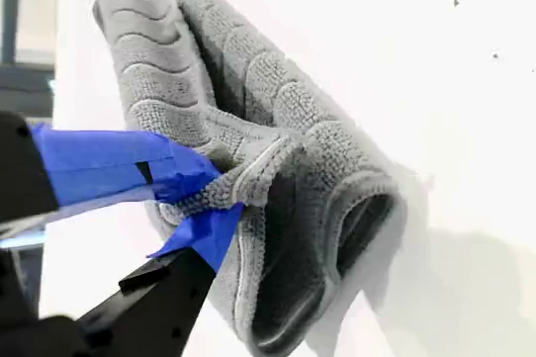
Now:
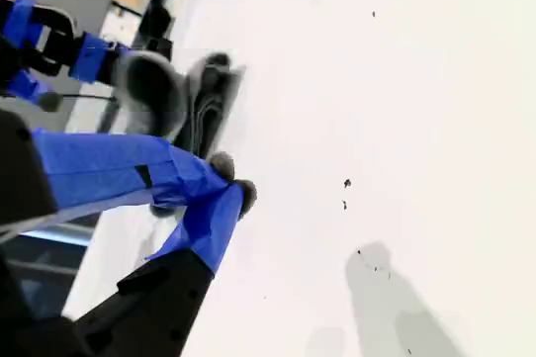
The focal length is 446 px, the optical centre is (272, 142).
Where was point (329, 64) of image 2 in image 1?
out of view
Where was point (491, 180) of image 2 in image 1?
out of view
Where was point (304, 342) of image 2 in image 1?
[398, 157]
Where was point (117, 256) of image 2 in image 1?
[94, 125]
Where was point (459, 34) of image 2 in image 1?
out of view
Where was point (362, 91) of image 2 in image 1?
out of view
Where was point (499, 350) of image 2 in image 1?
out of view
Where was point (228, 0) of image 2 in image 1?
out of view
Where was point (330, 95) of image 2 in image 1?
out of view
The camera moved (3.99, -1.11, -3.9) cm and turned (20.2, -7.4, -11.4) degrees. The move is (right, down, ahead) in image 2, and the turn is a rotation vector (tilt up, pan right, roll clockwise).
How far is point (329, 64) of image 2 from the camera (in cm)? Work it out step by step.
Match in image 1: out of view, so can't triangulate
Estimated depth ≈ 21.6 cm
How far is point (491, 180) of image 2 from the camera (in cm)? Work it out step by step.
Match in image 1: out of view, so can't triangulate
Estimated depth ≈ 12.0 cm
